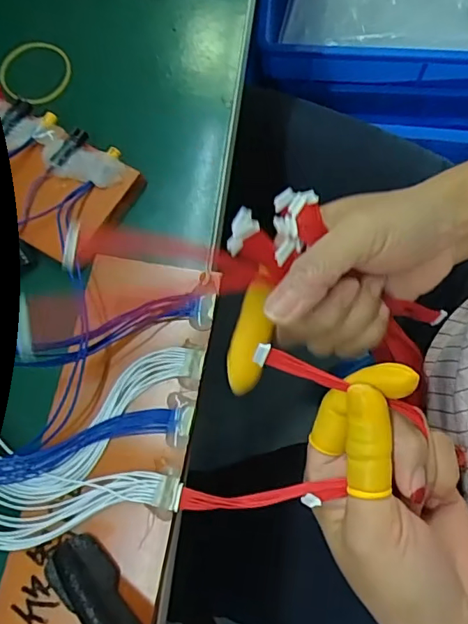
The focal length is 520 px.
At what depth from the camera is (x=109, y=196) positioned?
1.019 ft

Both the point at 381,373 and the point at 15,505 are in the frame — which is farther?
the point at 15,505

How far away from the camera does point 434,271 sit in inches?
11.53

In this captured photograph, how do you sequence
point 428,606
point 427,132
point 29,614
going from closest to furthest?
point 428,606, point 29,614, point 427,132

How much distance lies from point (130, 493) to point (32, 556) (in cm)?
5.4

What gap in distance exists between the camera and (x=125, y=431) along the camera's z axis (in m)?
0.271

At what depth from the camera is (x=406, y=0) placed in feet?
2.219

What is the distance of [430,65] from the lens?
622mm

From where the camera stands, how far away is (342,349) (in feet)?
0.914

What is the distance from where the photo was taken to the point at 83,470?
26.7 cm

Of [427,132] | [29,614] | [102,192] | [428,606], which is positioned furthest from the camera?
[427,132]

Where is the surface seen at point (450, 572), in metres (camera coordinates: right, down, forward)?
(0.099, 0.119, 0.233)

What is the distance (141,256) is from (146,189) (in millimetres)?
48

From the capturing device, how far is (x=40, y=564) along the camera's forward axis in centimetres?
25.9

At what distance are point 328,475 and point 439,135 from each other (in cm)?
52.8

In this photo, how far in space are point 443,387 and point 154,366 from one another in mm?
225

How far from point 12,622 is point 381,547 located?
17.2cm

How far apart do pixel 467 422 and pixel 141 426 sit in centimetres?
20.0

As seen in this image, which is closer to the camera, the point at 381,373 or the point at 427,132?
the point at 381,373

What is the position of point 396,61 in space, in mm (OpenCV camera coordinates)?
(206, -318, 626)

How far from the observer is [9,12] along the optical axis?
0.489 metres

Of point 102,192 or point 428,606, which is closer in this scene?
point 428,606

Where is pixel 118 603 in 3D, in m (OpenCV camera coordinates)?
(-0.051, 0.132, 0.244)
